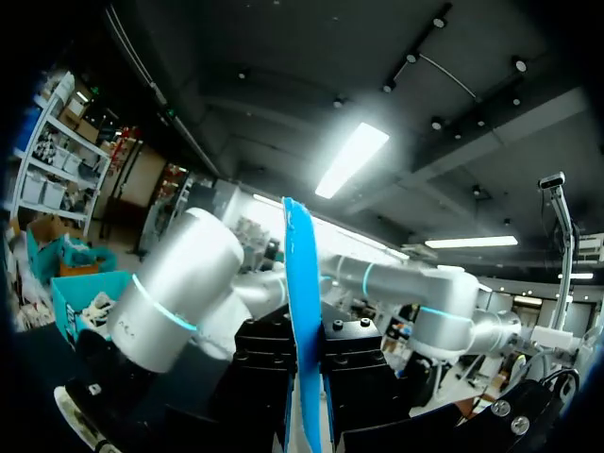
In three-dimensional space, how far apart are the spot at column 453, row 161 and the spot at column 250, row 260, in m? The spot at column 453, row 161 and the spot at column 250, row 260 are 6.18 m apart.
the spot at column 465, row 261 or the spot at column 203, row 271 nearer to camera Of the spot at column 203, row 271 and the spot at column 465, row 261, the one nearer the lens is the spot at column 203, row 271.
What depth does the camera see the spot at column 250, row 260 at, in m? The estimated depth of the spot at column 250, row 260 from the camera is 6.43 m.
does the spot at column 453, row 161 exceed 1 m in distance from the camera Yes
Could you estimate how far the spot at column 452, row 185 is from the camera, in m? The distance between the lens and the spot at column 452, row 185 is 3.08 m.
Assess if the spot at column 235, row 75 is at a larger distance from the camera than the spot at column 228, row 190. No
